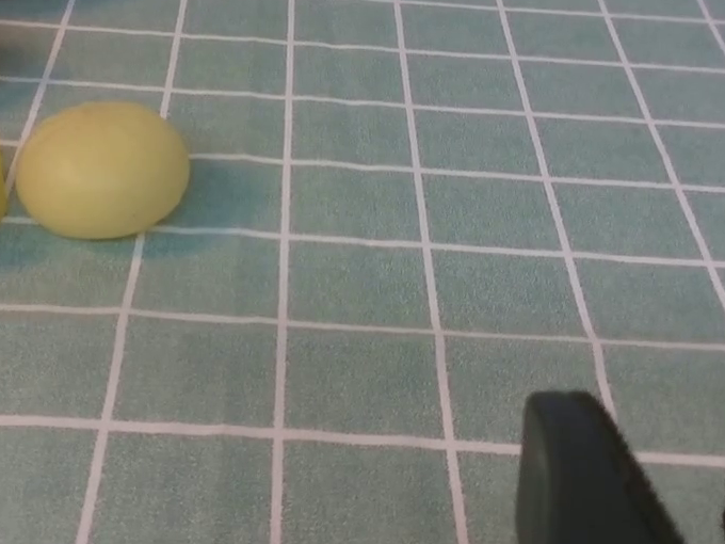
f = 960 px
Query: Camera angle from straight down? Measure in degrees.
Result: 46°
